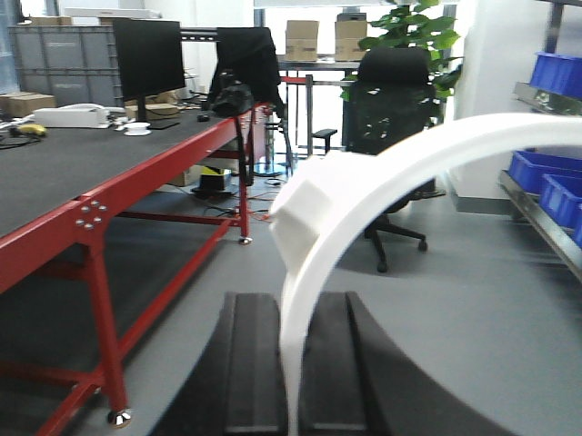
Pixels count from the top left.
Operator: Pixel [33, 314] closer than pixel [385, 49]? Reply YES or NO.
Robot: YES
Operator: From the camera's point of view, is pixel [527, 384] or the white curved PVC pipe seen at [364, 177] farther away?
Robot: That's pixel [527, 384].
Operator: What distance separates pixel [132, 183] from the camera? [metres]
Robot: It's 1.42 m away.
Operator: Has pixel [495, 371] got more than 0.9 m of space between it and the camera? Reply YES or NO.
Robot: YES
Operator: how far away is pixel [57, 379] from the camera in this shot
[metres]
Robot: 1.43 m or so.
Operator: What is the depth value of pixel [466, 64]? [metres]
Robot: Close to 3.01 m.
Operator: Let me check the distance from the white curved PVC pipe seen at [364, 177] to pixel [495, 371]. [metres]
Robot: It comes to 1.79 m.
Operator: how far is it pixel [132, 183] to pixel [527, 384]
[metres]
Robot: They're about 1.49 m apart.
